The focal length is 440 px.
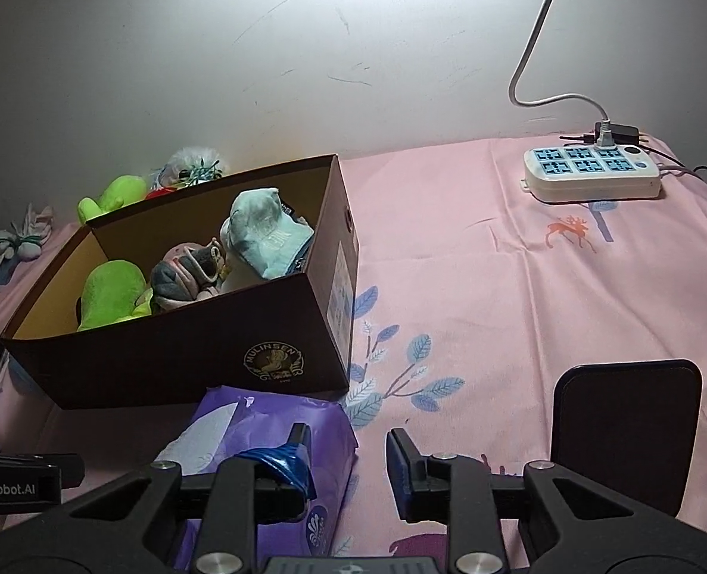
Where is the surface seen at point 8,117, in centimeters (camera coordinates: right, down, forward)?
(-67.1, -35.3, 62.8)

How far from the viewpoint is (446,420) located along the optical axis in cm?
28.9

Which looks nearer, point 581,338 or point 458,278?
point 581,338

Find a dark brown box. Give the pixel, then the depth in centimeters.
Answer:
[175, 361], 30.5 centimeters

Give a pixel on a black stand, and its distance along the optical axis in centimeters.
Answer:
(631,428), 15.1 centimeters

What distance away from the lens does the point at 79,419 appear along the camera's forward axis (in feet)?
1.202

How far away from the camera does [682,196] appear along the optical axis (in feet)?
1.379

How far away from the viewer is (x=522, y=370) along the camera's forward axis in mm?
303

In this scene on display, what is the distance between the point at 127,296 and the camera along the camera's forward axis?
0.424 meters

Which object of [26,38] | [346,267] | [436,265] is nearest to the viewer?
[346,267]

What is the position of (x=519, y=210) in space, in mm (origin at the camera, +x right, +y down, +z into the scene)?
(181, -86, 461)

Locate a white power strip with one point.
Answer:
(592,174)

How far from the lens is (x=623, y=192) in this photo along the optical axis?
0.436 meters

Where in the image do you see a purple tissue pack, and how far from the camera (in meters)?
(258, 434), 0.232 meters

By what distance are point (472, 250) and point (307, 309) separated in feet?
0.704

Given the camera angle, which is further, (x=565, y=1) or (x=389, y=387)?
(x=565, y=1)

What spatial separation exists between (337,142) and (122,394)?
0.482m

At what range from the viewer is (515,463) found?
9.88 inches

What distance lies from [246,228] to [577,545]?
29.8 centimetres

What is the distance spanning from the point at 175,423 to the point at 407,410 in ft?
0.630

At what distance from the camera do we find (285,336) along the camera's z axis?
29.3cm
